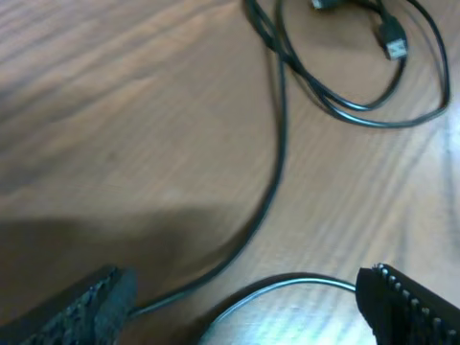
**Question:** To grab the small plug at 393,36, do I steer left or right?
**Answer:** right

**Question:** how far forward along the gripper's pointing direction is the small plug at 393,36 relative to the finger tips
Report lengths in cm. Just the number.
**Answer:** 20.2

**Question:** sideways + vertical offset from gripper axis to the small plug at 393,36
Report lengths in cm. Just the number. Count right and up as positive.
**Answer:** (11.8, 6.1)

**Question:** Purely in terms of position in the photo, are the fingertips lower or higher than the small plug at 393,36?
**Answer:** lower

